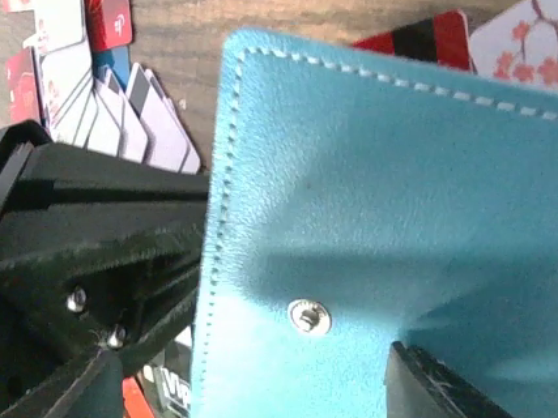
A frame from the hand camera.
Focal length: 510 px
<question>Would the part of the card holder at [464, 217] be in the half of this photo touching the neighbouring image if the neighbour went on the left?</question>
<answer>no</answer>
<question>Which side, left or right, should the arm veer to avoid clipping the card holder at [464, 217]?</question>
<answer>left</answer>
